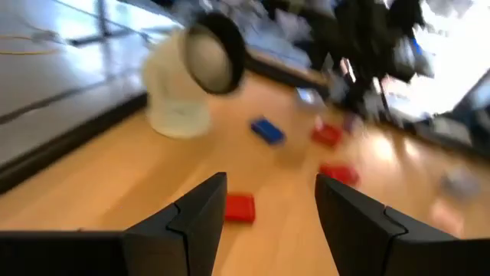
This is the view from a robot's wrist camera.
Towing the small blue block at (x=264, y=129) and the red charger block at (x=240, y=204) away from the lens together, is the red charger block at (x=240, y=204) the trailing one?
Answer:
yes
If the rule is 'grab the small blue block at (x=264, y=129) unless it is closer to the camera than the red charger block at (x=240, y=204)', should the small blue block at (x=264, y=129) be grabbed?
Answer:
yes
